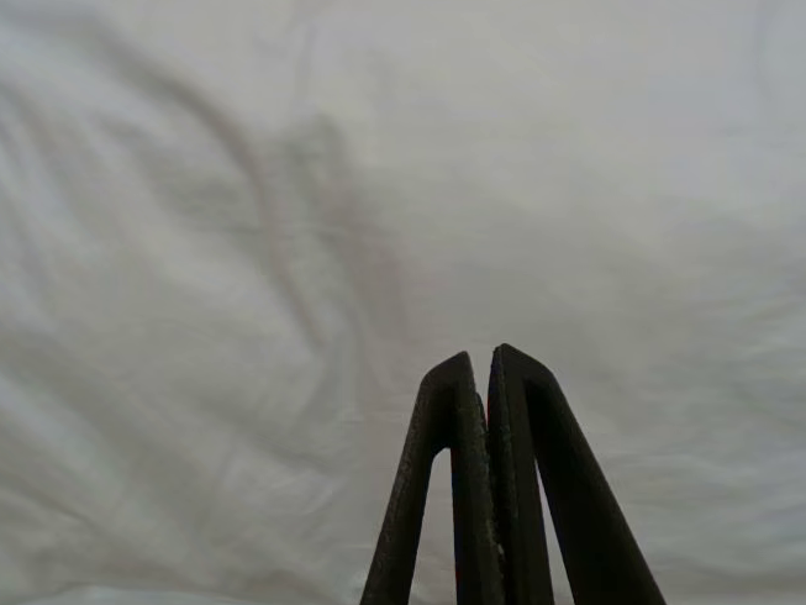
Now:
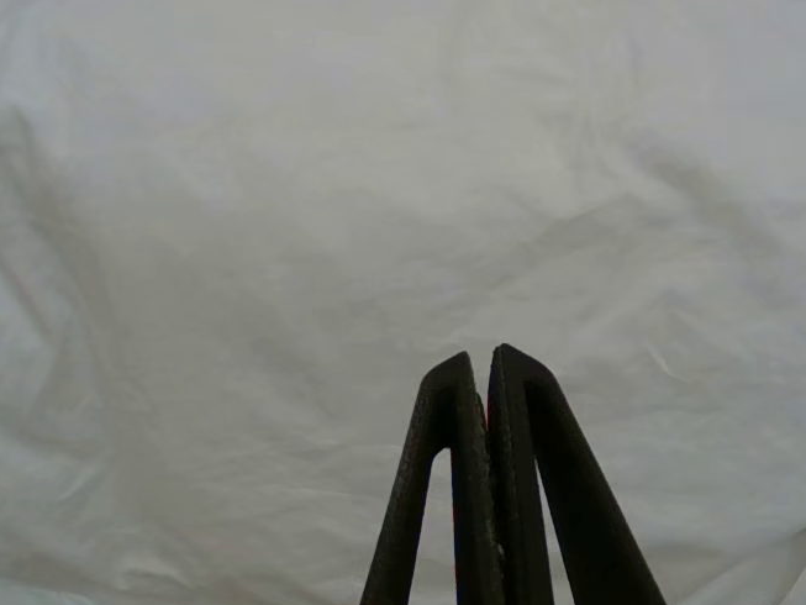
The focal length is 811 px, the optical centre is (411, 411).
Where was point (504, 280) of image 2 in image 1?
out of view
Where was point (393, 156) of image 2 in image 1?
[712, 161]
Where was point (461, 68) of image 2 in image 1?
[770, 71]
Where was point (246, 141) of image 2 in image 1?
[562, 148]
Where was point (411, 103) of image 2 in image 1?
[725, 107]
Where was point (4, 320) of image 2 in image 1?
[276, 333]
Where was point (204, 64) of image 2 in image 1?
[513, 70]
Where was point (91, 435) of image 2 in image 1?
[344, 449]
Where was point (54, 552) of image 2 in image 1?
[291, 569]
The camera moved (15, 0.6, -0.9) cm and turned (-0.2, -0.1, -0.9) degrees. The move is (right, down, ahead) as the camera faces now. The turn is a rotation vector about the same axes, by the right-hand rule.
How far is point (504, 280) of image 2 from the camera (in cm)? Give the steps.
Match in image 1: out of view, so can't triangulate
Depth ≈ 38.5 cm
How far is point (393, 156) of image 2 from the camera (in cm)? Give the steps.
Match in image 1: (712, 161)
Lens distortion: small
Without the rotation = (712, 161) rotated by (0.2, 0.1, 0.9) degrees = (718, 163)
Parallax in x = 718 - 393 = 325 px
Pixels from centre = 718 - 411 = 307 px
Depth = (focal length · move right - pixels from centre · move ahead) / parallax = (811 · 15 - 307 · (-0.9)) / 325 = (12165 - (-276.3)) / 325 = 12441.3 / 325 = 38.3 cm
